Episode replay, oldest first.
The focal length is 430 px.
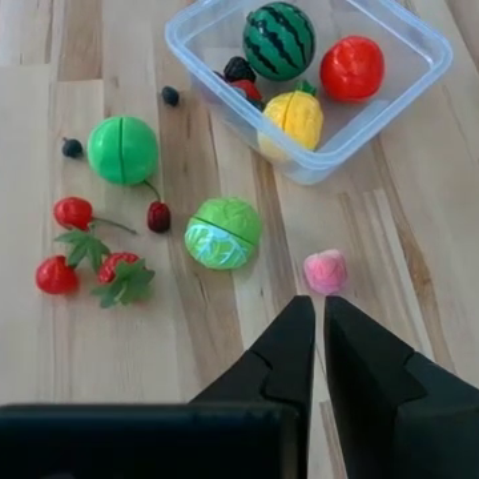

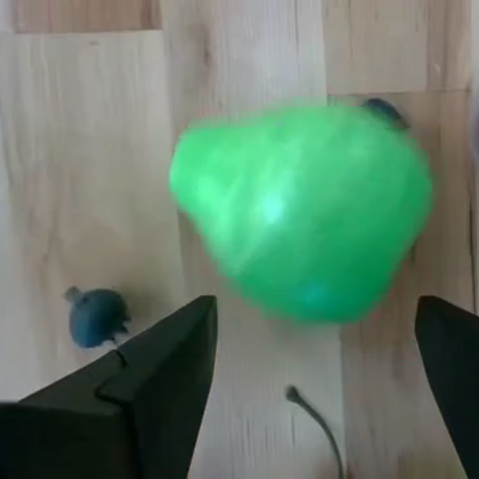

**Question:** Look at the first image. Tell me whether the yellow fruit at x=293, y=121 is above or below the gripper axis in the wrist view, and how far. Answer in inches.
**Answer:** Up: 1.2 inches

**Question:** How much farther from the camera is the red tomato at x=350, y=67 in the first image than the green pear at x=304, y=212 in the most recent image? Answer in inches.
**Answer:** 10.2 inches

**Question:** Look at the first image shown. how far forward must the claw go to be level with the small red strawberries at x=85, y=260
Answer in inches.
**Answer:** 7.3 inches

